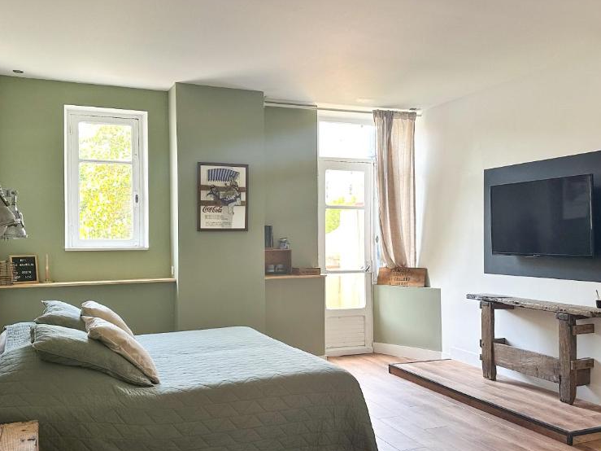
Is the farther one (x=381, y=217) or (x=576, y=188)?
(x=381, y=217)

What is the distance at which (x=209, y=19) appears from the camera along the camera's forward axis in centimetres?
381

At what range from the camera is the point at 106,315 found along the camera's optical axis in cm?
363

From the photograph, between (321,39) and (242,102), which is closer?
(321,39)

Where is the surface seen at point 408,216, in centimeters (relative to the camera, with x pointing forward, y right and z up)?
(648, 120, 9)

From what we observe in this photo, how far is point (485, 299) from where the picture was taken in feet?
16.7

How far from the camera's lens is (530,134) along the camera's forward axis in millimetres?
5111

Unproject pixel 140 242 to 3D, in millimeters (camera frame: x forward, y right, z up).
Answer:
(5526, -1523, -159)

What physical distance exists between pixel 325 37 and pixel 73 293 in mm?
3049

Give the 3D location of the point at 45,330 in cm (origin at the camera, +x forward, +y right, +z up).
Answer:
(293, -129, -53)

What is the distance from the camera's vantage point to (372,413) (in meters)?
4.41

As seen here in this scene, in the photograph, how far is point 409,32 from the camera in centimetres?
403

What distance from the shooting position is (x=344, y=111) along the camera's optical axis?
21.4 feet

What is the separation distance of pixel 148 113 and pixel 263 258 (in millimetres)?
1755

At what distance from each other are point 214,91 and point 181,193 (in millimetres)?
1007

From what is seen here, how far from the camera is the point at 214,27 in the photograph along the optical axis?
394 cm

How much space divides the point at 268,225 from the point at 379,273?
142cm

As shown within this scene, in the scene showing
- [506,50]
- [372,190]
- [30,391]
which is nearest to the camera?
[30,391]

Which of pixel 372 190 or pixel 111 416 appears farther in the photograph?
pixel 372 190

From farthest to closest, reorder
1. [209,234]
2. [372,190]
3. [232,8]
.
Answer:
[372,190] → [209,234] → [232,8]

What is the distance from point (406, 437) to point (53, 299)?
3166 mm

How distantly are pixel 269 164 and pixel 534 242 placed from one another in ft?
9.05

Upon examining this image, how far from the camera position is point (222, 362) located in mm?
3393
